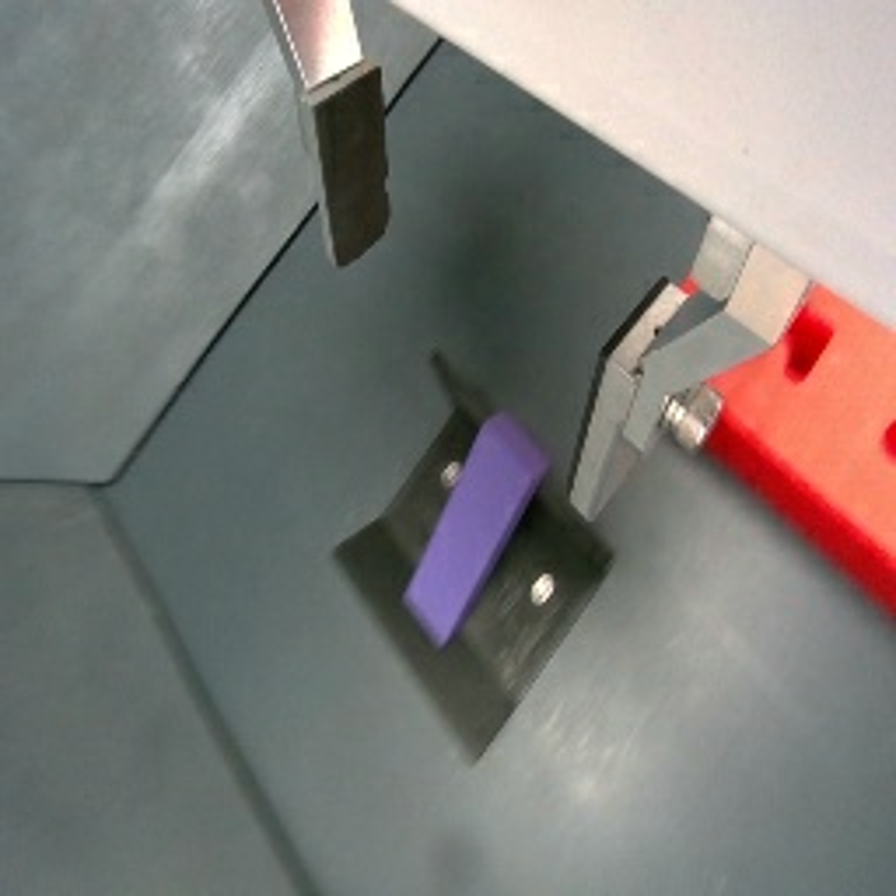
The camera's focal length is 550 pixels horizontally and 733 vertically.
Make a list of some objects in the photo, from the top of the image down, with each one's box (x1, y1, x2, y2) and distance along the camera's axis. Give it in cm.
red plastic part: [707, 287, 896, 612], 26.1 cm
black metal bracket: [336, 357, 612, 760], 31.9 cm
purple block: [406, 413, 550, 648], 26.6 cm

